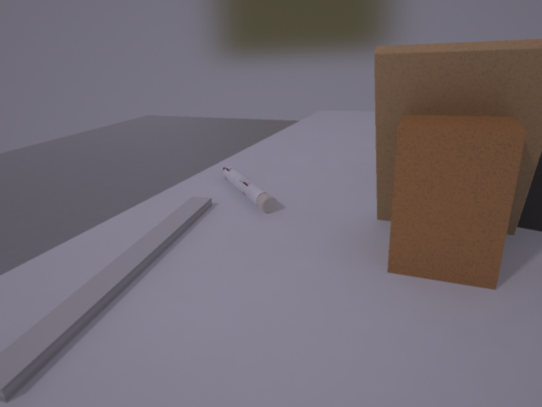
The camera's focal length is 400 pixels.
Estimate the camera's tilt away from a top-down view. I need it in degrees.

68°

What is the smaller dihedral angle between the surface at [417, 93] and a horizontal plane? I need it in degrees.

68°

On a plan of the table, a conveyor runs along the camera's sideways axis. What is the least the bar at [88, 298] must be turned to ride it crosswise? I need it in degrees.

16°

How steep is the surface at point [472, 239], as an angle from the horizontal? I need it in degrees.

90°

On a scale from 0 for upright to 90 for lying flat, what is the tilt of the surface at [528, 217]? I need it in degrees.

0°

